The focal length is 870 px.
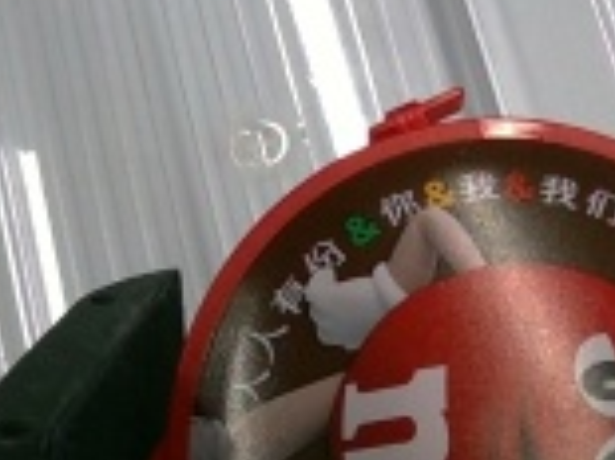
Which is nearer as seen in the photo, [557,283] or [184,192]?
[557,283]

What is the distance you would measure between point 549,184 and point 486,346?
1.6 cm

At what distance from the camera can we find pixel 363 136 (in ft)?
0.84

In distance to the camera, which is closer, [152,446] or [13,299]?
[152,446]

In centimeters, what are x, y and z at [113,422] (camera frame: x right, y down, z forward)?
(-1.7, 1.7, 7.7)

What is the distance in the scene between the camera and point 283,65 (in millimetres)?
262

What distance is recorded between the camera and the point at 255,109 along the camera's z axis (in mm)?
258

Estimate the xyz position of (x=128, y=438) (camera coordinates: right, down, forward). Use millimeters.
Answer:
(-16, 19, 81)

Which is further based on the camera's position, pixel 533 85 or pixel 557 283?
pixel 533 85

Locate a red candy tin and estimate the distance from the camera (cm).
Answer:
[497,438], 7.8 cm

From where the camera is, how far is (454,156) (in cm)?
8.1

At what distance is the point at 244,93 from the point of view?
0.26 metres

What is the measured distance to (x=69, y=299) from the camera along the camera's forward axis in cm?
24.3

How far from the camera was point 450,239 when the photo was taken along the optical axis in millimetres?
81

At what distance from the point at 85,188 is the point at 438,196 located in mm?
185

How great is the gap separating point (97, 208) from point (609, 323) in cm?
19.2

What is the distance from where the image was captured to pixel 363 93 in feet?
0.85
